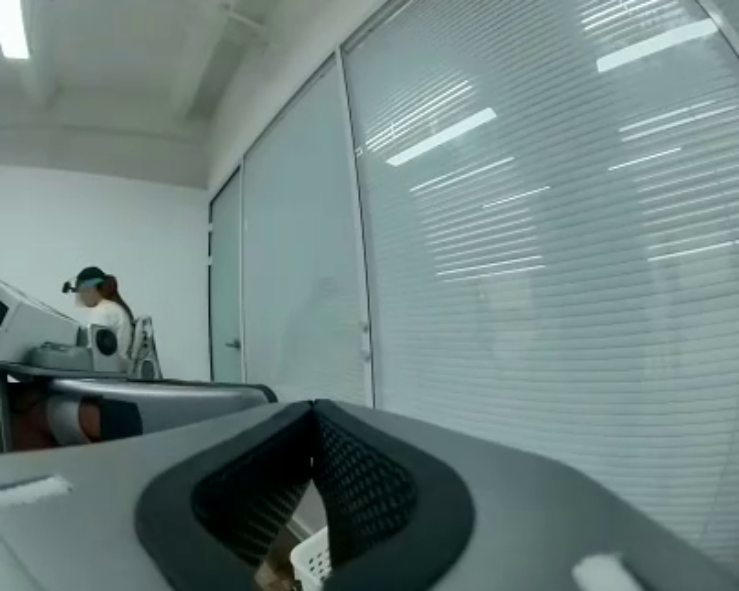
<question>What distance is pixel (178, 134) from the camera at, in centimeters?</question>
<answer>around 219.4 cm</answer>
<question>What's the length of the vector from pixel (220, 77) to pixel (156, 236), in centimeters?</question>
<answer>around 171.6 cm</answer>
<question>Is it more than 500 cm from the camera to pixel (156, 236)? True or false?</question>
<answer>false</answer>
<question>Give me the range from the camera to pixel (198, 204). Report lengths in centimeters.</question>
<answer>around 233.0 cm</answer>
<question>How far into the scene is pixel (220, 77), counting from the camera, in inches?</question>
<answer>around 77.4 in</answer>
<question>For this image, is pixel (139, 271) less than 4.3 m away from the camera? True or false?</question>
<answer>true</answer>
